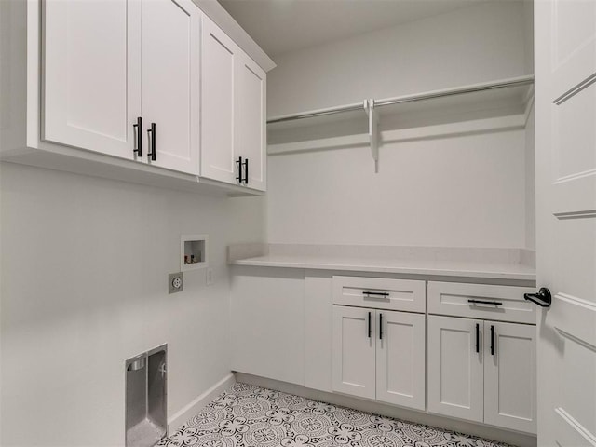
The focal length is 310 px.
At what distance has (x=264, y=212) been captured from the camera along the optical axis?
112 inches

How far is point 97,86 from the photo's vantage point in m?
1.09

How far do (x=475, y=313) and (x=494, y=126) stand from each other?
1.31 meters

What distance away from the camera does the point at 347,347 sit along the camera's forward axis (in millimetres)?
1976

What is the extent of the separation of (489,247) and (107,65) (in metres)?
2.38

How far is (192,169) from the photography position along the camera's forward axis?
5.05 ft

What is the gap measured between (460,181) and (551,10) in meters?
1.27

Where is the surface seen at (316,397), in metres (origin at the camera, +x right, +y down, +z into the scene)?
(0.12, 1.19, 2.14)

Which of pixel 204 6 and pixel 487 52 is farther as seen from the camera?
pixel 487 52

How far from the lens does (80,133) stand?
1034 millimetres

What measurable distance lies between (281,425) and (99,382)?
1.03 metres

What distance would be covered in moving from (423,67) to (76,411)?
2.92 metres

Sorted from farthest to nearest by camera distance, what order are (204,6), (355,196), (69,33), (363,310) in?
(355,196), (363,310), (204,6), (69,33)

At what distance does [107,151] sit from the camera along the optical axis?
113 centimetres

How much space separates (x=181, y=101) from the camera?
148 centimetres

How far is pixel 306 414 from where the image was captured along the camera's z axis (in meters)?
1.97

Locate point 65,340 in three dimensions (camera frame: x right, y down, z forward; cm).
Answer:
(-96, 48, 130)

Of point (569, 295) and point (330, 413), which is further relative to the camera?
point (330, 413)

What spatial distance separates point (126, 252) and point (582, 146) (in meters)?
1.86

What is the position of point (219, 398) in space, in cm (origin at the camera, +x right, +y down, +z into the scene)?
(-54, 120, 216)

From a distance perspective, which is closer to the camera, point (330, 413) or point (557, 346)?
point (557, 346)

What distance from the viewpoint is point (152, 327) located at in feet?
5.58

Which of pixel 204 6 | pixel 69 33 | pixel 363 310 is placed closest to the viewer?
pixel 69 33
